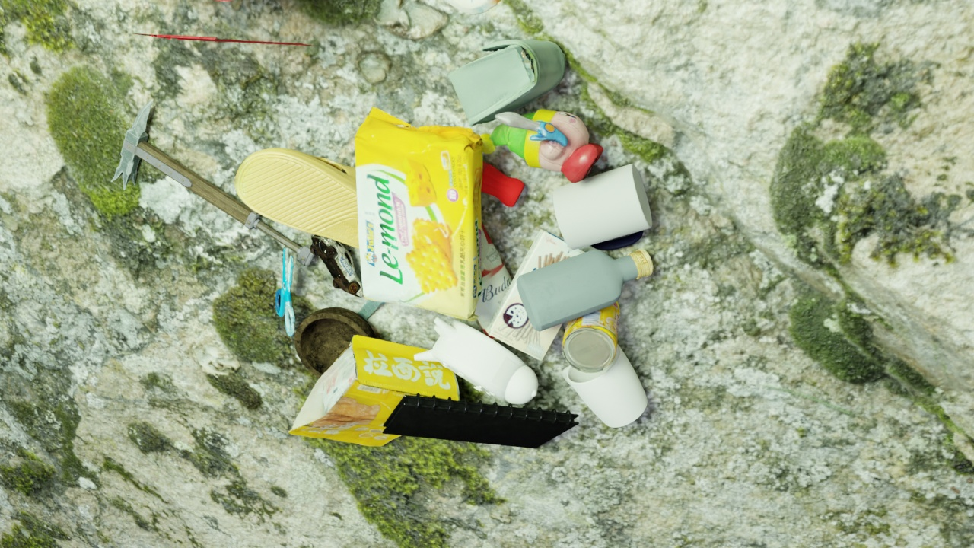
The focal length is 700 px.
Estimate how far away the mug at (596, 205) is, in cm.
84.4
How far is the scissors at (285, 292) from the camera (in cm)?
101.0
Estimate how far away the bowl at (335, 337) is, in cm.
102.4
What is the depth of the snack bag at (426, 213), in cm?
83.6
